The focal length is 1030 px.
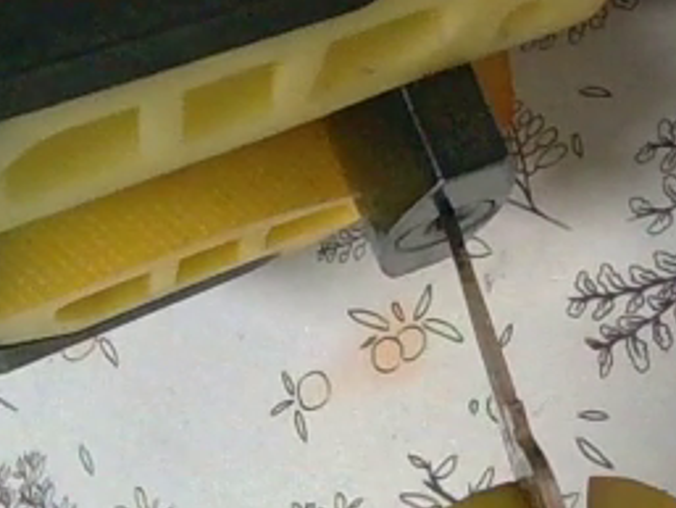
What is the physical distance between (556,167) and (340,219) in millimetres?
35

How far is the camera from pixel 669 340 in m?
0.121

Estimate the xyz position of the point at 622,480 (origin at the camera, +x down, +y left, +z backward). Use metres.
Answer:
(0.020, -0.025, -0.091)

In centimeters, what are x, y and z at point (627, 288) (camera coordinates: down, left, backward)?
(0.4, -3.6, -12.6)

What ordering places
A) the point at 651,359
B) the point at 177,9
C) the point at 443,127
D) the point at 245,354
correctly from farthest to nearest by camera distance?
the point at 245,354 > the point at 651,359 > the point at 443,127 > the point at 177,9

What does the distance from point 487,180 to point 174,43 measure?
0.036 metres

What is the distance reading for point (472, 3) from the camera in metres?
0.080

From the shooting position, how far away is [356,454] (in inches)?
5.66

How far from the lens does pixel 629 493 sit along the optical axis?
87mm

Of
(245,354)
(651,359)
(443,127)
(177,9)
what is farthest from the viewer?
(245,354)

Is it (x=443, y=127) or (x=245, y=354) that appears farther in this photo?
(x=245, y=354)

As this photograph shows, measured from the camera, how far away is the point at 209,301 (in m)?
0.171

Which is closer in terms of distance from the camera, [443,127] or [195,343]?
[443,127]

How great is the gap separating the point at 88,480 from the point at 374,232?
88 millimetres

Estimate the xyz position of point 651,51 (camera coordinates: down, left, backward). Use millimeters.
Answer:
(-28, -43, -135)

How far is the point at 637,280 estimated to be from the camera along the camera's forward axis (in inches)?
4.96

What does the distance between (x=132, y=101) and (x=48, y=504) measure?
12.0 cm

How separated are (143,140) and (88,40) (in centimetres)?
1.7

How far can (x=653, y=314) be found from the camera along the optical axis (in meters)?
0.123

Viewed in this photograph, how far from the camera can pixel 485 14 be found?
8.3 centimetres

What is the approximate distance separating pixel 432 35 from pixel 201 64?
0.021m

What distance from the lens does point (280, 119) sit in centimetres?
8.6
